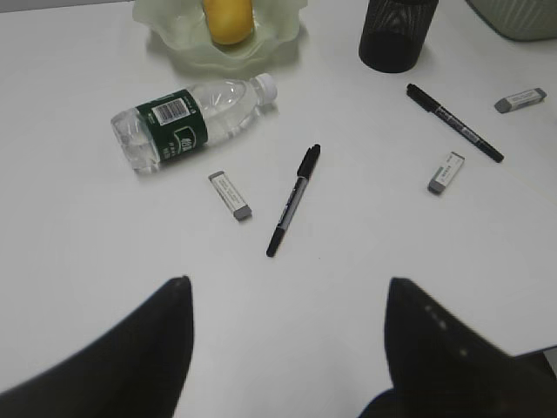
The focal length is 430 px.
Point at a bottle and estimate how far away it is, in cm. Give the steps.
Pixel: (165, 128)
Edges: (121, 147), (276, 90)
Span in the image = sqrt((276 - 121)^2 + (147 - 90)^2) = 165 px
True span: about 17.3 cm
Distance from the camera = focal length * true span / span in the image = 430 * 17.3 / 165 = 45.1 cm
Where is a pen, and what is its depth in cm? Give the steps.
Pixel: (414, 91)
Edges: (407, 87), (500, 161)
Span in the image = sqrt((500 - 407)^2 + (161 - 87)^2) = 119 px
True span: about 13.5 cm
Distance from the camera = focal length * true span / span in the image = 430 * 13.5 / 119 = 48.8 cm
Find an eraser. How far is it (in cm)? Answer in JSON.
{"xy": [237, 205], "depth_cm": 40.8}
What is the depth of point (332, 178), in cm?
44.3
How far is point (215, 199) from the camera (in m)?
0.424
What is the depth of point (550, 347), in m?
0.352
